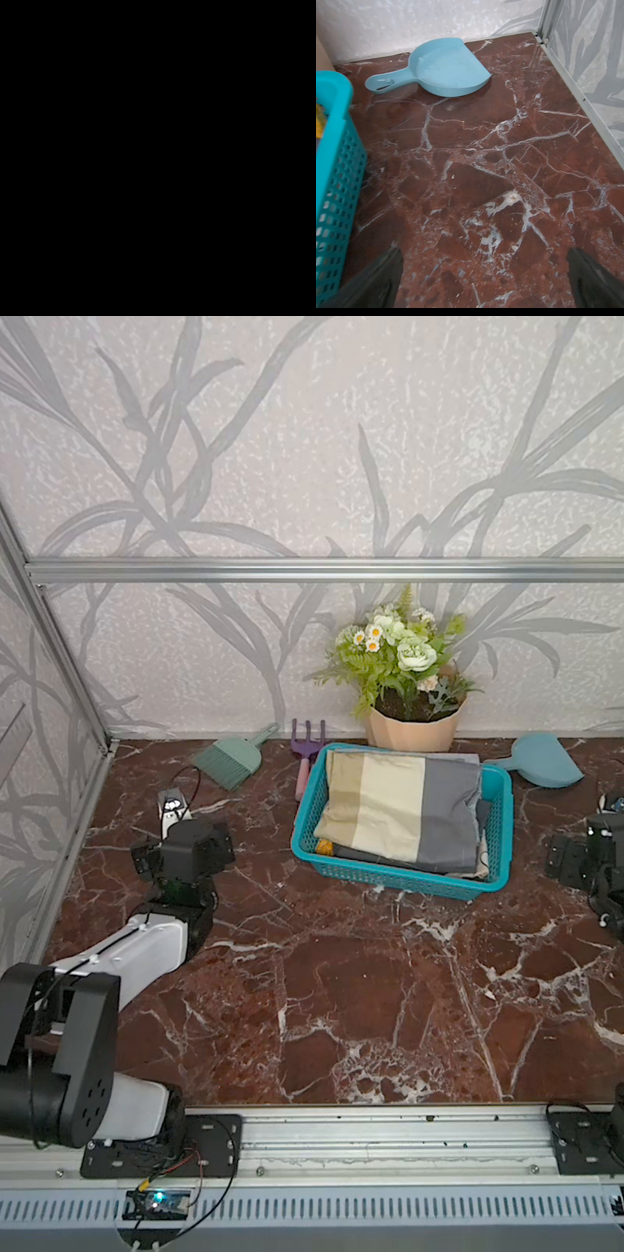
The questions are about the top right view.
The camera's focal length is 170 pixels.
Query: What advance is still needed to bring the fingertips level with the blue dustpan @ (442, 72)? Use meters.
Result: roughly 0.302 meters
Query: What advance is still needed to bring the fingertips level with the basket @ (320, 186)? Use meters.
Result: roughly 0.049 meters
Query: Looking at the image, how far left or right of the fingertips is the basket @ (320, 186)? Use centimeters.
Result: 13.2 centimeters to the left
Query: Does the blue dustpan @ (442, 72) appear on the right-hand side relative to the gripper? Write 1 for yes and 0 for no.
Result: 0
